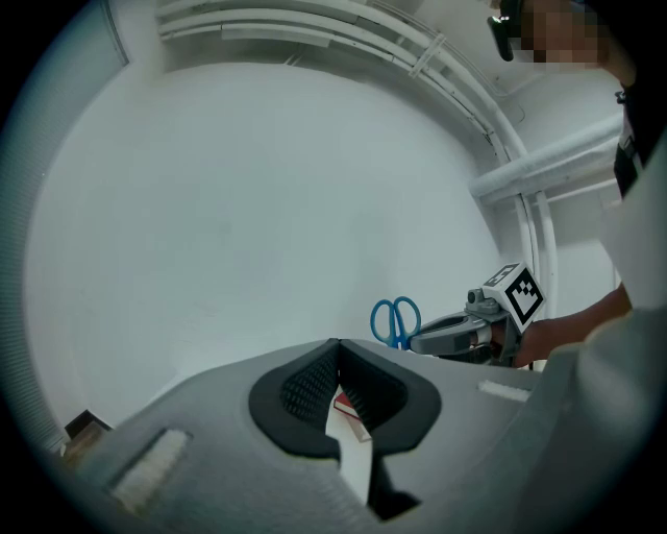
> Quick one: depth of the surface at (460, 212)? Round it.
That's 89 centimeters.
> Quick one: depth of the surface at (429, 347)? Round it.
That's 16 centimeters.
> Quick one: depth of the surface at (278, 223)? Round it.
That's 54 centimeters.
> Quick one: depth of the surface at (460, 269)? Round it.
That's 83 centimeters.
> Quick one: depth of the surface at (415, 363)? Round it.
That's 6 centimeters.
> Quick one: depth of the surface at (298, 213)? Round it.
That's 57 centimeters.
